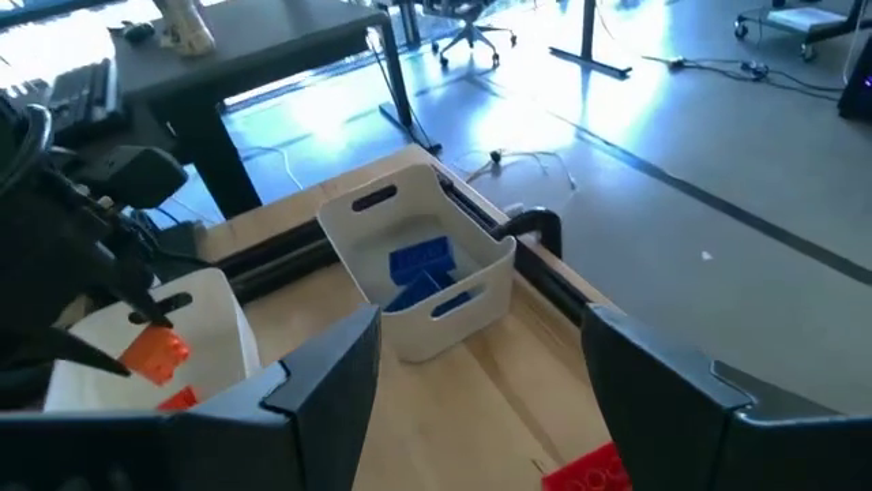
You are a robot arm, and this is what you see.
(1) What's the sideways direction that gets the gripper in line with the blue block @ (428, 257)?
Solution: left
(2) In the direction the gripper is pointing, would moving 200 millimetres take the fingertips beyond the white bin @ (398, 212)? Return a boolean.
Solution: false
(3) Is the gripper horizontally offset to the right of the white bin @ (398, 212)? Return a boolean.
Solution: true
